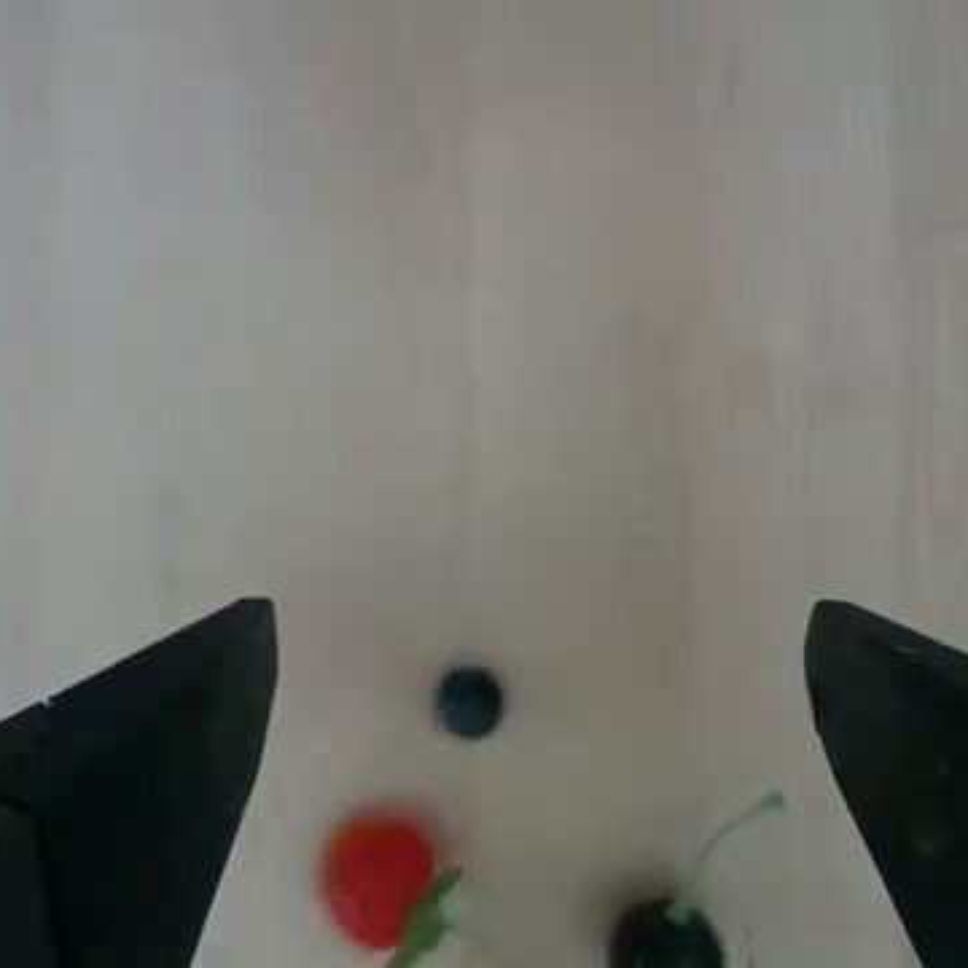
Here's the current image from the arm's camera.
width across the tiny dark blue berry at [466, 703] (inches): 0.6
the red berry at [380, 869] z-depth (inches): 6.9
